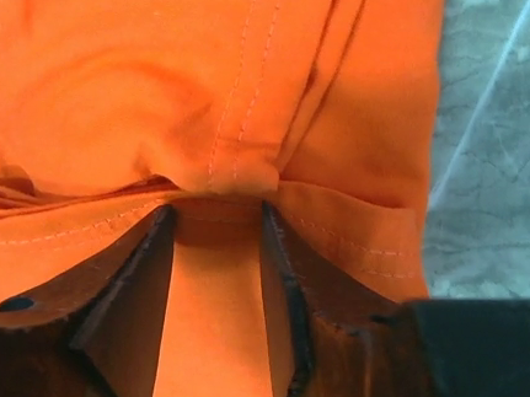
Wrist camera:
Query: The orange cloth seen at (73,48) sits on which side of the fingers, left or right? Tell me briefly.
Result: Measured against the claw, the orange cloth seen at (73,48) lies left.
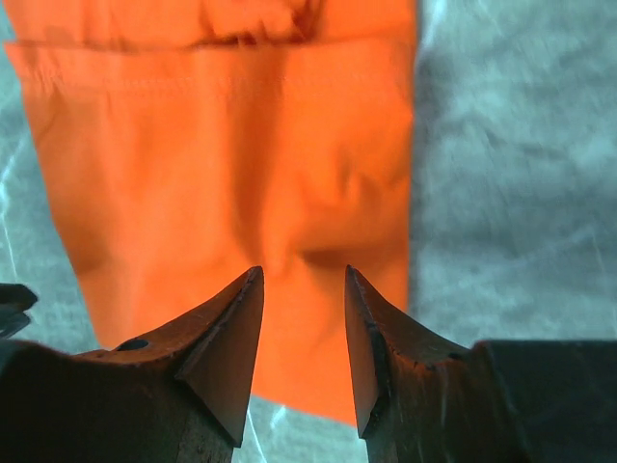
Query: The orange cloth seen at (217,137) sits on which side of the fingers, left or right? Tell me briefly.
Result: Measured against the claw, the orange cloth seen at (217,137) lies left.
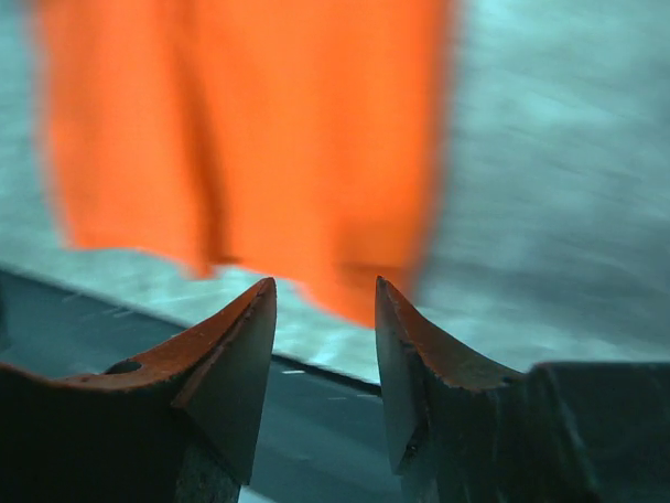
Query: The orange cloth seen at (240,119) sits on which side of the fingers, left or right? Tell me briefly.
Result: Measured against the claw, the orange cloth seen at (240,119) lies left.
